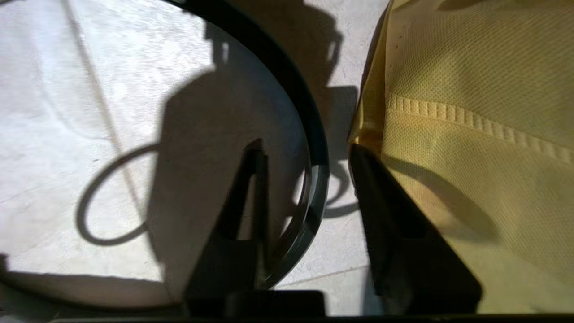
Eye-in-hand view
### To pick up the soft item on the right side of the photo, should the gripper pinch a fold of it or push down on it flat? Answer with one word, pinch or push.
Pinch

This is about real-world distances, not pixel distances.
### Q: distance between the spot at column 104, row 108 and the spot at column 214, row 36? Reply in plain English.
Roughly 7.7 cm.

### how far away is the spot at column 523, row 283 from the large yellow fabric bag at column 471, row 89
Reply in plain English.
Estimated: 8.3 cm.

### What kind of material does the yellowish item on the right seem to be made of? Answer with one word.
Fabric

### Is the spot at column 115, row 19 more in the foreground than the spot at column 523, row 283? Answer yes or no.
No.

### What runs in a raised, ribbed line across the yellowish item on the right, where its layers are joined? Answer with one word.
Seam

